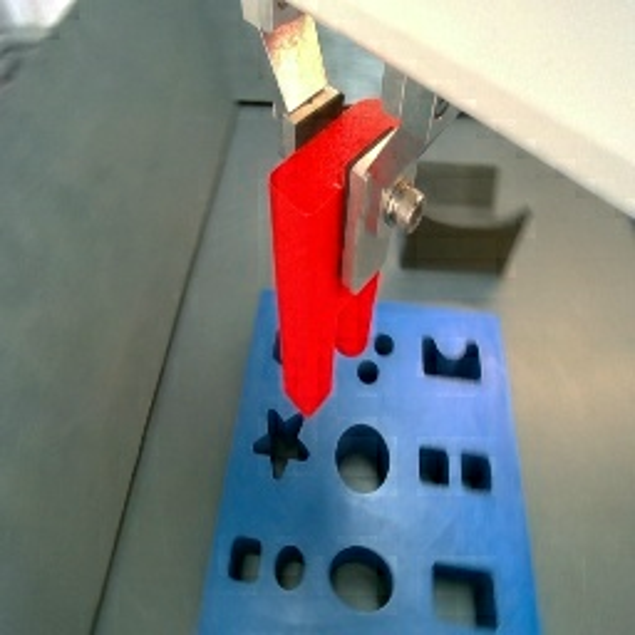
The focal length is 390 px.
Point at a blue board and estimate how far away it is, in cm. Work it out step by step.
Location: (398, 507)
Edges: (229, 463), (517, 463)
Size in pixels = 517 - 229 = 288 px
True size ~ 22.7 cm
Depth = focal length * true size / size in pixels = 390 * 22.7 / 288 = 30.7 cm
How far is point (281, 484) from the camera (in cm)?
30.3
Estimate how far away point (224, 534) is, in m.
0.288
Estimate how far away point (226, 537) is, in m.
0.288
